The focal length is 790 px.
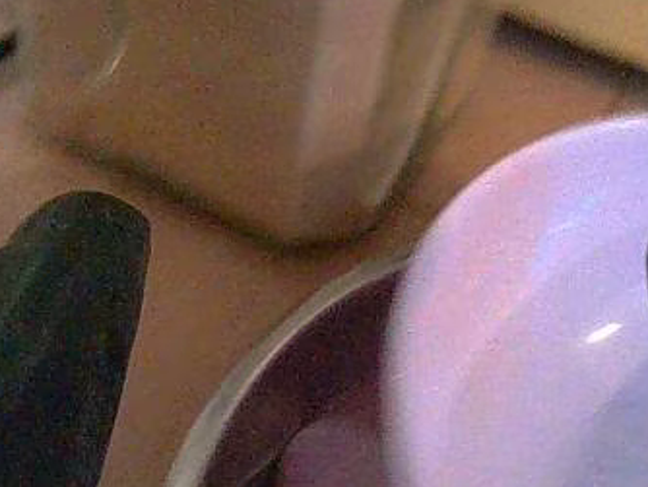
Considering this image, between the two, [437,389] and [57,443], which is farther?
[437,389]

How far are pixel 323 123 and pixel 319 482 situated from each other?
7.7 cm

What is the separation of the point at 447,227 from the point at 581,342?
4.4 cm

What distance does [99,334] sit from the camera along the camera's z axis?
0.270 ft

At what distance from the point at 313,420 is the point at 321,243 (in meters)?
0.067

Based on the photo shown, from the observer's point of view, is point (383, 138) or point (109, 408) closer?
point (109, 408)

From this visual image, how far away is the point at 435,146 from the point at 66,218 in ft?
0.566

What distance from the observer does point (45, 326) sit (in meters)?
0.071

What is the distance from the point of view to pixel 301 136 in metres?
0.180

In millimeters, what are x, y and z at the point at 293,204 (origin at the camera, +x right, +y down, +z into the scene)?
(-7, -10, 197)

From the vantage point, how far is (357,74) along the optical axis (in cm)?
16.8

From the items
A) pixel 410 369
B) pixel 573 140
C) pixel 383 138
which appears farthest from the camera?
pixel 383 138

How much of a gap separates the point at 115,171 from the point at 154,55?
0.057 m

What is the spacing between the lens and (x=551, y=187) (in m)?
0.154

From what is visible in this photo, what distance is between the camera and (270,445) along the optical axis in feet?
0.500

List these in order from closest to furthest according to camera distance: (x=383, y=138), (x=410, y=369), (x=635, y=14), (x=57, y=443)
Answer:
(x=57, y=443)
(x=410, y=369)
(x=383, y=138)
(x=635, y=14)

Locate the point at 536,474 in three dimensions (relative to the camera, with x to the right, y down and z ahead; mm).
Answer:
(41, 44, 152)

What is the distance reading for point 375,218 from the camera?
21.6 centimetres

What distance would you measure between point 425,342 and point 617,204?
0.206 feet

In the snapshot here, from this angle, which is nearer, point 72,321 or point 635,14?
point 72,321

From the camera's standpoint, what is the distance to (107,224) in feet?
0.297

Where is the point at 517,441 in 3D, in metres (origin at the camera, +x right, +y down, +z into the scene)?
(0.037, 0.037, 0.150)

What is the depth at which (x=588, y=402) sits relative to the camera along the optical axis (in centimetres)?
16.0
